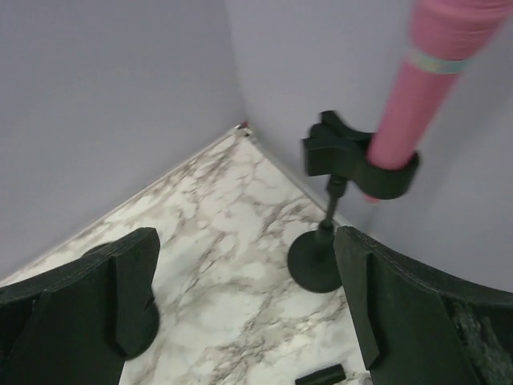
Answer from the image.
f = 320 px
**Question:** Camera view: the pink microphone left or right of the gripper?
**Answer:** Right.

**Question:** What distance along the pointing axis separates the jaws from the pink microphone?
**Answer:** 2.8 inches.

